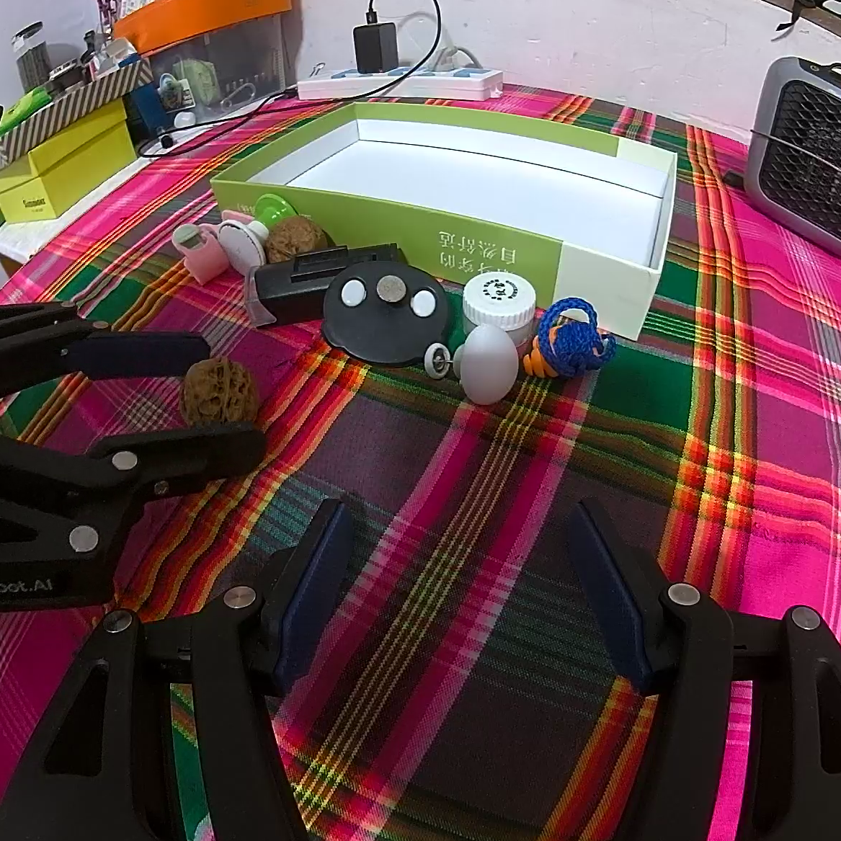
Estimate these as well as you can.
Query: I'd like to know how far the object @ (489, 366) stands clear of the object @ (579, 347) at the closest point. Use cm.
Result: ~0.8 centimeters.
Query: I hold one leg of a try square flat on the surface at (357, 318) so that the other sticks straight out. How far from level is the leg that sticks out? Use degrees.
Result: ~64°.
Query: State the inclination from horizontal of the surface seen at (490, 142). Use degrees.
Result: ~86°.
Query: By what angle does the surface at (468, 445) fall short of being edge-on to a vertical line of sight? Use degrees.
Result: ~90°.
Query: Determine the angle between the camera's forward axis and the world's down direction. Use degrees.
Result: ~35°.
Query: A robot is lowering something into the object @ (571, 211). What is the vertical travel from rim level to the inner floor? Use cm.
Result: ~3.3 centimeters.
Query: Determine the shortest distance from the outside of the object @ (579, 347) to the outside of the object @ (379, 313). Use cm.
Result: ~3.3 centimeters.
